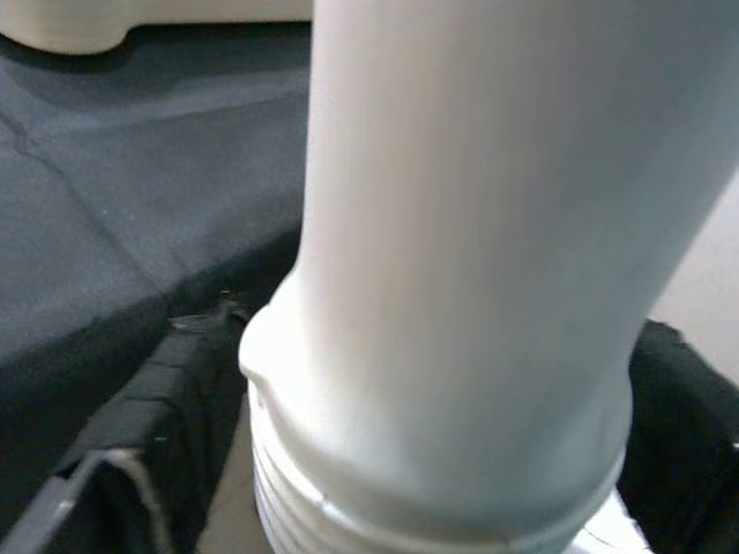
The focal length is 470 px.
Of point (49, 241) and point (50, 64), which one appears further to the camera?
point (50, 64)

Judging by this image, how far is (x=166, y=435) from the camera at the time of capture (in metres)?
0.061

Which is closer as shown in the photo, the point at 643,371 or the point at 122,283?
the point at 643,371

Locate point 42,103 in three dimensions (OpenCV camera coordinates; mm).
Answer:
(-123, -64, 171)

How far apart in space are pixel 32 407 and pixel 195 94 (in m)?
0.149

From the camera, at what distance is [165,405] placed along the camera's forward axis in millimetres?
61

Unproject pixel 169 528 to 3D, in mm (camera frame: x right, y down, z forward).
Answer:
(-27, 33, 61)

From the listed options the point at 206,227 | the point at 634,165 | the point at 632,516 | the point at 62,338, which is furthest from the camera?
the point at 206,227

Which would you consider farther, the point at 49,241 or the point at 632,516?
the point at 49,241

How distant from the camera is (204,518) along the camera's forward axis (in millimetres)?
72

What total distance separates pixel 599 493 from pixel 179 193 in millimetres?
154

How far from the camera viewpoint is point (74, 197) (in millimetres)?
149

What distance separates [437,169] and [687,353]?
0.172 feet

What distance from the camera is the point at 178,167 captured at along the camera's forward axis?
0.173m

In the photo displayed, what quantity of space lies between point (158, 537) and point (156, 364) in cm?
2.3

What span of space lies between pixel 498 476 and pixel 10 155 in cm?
17.5

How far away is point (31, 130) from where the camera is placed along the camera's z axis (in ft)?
0.525

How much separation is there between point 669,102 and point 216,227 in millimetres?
143

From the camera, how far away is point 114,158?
16.6 centimetres

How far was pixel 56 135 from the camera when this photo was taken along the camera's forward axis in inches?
6.39

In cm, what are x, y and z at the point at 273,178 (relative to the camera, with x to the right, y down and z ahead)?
(-4.2, -3.9, 18.8)

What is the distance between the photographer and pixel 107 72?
0.645 feet

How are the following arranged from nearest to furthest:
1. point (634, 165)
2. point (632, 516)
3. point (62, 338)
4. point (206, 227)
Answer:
point (634, 165), point (632, 516), point (62, 338), point (206, 227)
